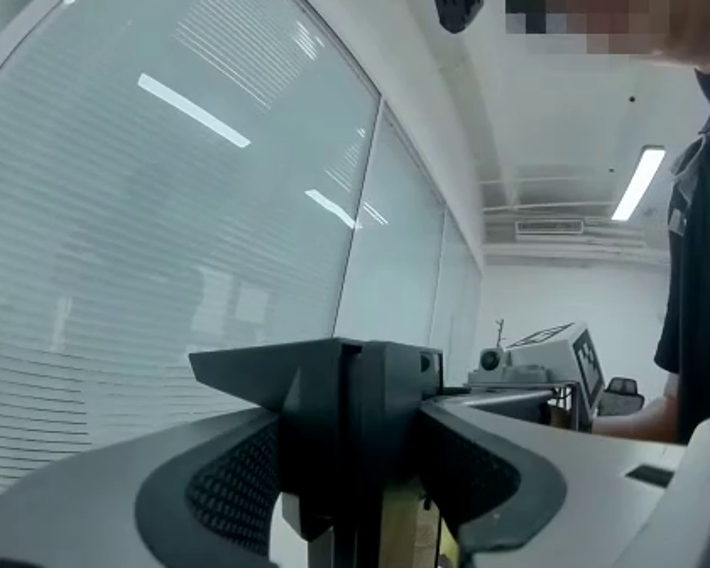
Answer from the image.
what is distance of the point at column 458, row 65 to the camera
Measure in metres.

1.68 metres.

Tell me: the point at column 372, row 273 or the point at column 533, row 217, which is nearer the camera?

The point at column 372, row 273.

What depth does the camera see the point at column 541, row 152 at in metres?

2.17 metres.

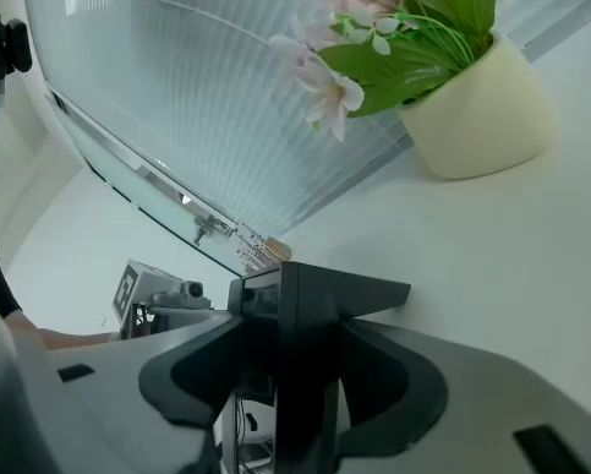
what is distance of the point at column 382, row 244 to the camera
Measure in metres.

0.20 metres.

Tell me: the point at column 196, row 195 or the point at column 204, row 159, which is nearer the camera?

The point at column 204, row 159.

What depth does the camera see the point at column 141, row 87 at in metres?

0.29 metres.

